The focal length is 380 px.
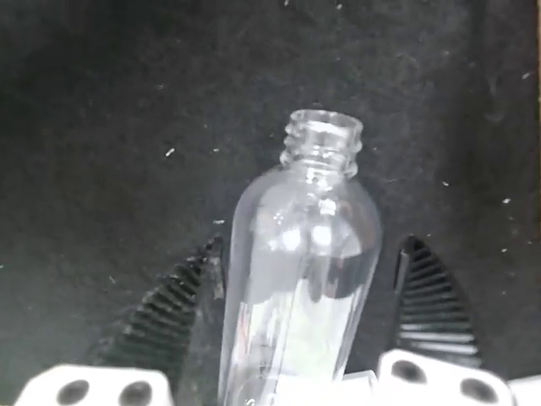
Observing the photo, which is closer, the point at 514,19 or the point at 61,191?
the point at 514,19

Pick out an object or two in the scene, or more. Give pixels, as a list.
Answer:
- uncapped bottle (304, 278)

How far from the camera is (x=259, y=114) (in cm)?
11.5

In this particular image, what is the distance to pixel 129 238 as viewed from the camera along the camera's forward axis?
0.437 ft

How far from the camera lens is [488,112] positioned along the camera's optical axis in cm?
11.5

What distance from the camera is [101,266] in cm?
13.8

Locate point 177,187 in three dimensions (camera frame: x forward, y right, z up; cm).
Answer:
(12.5, -2.9, 0.3)

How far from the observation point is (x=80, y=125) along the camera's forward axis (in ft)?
0.381

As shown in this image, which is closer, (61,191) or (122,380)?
(122,380)

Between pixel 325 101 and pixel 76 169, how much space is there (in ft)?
0.265

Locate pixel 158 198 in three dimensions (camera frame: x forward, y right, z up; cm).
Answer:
(12.7, -3.5, 0.0)

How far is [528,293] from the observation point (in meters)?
0.144

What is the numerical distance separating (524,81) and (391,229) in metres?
0.058

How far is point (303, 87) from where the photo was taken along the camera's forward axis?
112mm

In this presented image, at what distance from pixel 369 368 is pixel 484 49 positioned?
0.123m

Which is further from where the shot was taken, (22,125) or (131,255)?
(131,255)

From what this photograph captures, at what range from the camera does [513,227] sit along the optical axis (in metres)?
0.131

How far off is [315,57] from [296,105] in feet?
0.047
